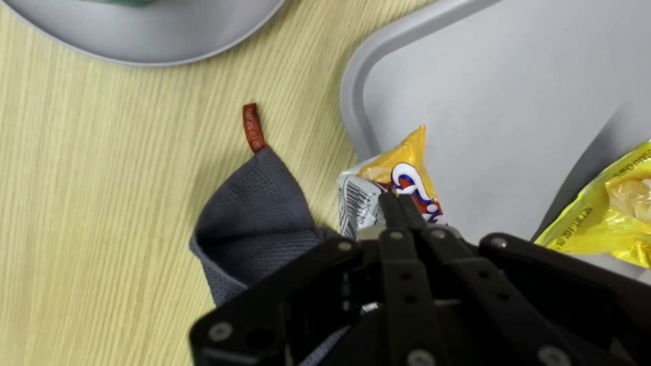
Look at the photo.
The actual distance between the point at [67, 108] and the point at [580, 140] is close to 433 millimetres.
In this image, the depth of the point at [450, 321] is roughly 92 millimetres.
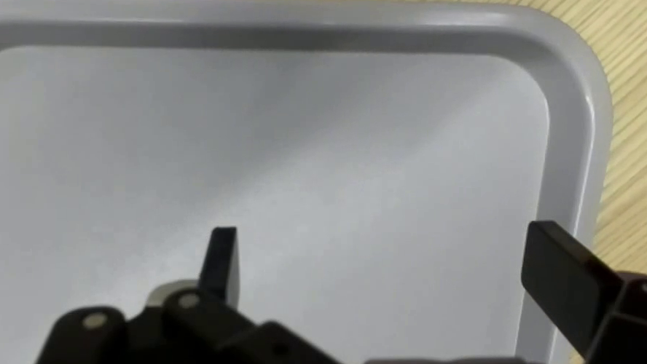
The actual distance between the point at [304, 267] and the point at [56, 132] is close to 131 millimetres.
In this image, the depth of the point at [125, 122] is roughly 233 millimetres.
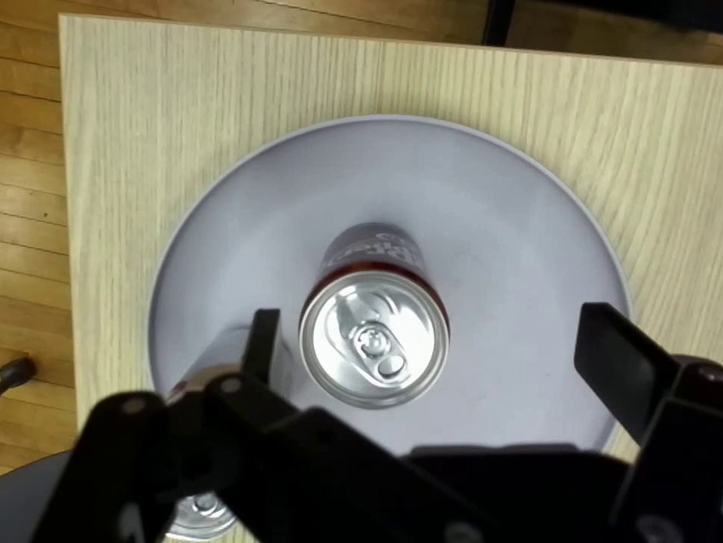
The actual distance between the point at [626, 41] and the point at [375, 417] is close to 849 millimetres.
In this image, the depth of the point at [3, 449] is roughly 1151 millimetres.
